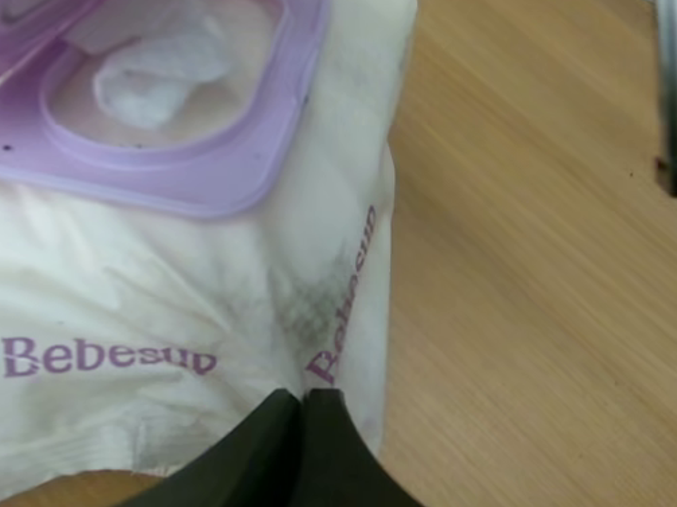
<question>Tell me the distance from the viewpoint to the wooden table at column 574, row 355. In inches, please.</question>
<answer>It's roughly 8.3 inches from the lens.</answer>
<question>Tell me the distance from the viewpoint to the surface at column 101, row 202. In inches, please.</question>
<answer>It's roughly 4.5 inches from the lens.</answer>
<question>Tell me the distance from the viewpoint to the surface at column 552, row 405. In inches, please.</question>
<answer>It's roughly 7.7 inches from the lens.</answer>
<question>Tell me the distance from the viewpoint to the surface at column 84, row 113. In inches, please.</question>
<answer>It's roughly 4.7 inches from the lens.</answer>
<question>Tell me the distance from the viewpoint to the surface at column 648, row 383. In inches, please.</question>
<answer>It's roughly 8.4 inches from the lens.</answer>
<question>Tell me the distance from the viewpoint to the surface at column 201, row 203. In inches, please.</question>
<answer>It's roughly 4.4 inches from the lens.</answer>
